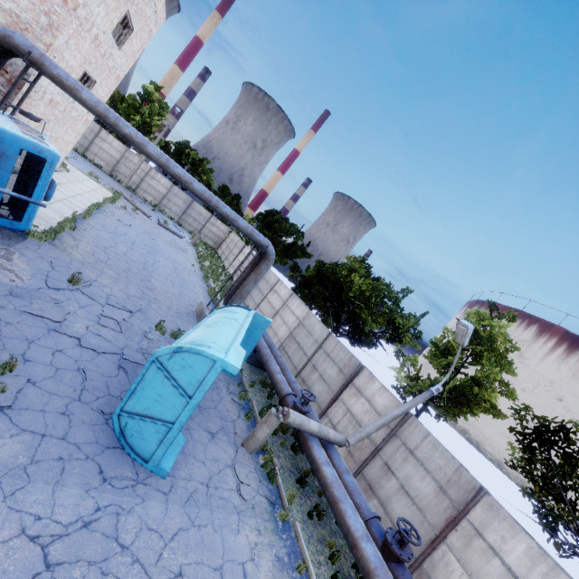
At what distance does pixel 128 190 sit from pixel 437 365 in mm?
35612

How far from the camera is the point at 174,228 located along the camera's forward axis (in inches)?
1278

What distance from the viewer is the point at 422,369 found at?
79812mm

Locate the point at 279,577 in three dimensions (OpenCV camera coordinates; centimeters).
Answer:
(-21, 593, 596)

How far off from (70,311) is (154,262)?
9608 millimetres

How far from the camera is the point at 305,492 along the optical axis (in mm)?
8914

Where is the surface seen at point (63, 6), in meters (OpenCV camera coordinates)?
(-8.13, -10.19, 10.43)

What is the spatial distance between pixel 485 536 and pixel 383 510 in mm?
2933

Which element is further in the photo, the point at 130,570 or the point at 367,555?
the point at 367,555

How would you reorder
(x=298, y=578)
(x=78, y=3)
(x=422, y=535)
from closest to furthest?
(x=298, y=578), (x=422, y=535), (x=78, y=3)

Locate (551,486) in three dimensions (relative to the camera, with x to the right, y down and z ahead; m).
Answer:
(10.54, 7.92, 11.65)

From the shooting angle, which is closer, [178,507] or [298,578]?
[178,507]

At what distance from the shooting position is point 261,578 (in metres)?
5.66

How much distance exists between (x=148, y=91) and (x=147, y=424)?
3985 centimetres

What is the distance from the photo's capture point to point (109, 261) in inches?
520

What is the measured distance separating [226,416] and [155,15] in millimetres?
22811

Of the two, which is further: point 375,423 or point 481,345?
point 481,345

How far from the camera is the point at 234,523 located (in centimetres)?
631

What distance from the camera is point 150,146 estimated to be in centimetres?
1108

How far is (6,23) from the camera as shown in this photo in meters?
10.1

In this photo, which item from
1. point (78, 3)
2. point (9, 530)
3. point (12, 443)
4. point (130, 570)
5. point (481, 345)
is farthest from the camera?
point (481, 345)

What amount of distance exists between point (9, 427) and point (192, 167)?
41668 millimetres

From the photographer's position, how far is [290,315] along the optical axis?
19203 mm
